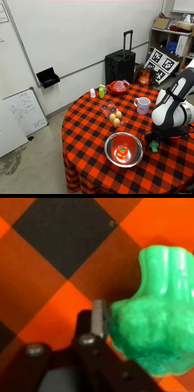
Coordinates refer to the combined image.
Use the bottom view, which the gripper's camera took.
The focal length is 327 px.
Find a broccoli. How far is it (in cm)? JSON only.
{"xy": [169, 310], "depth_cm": 14.3}
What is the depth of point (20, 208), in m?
0.167
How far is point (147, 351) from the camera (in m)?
0.143
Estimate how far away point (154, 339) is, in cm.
14.0
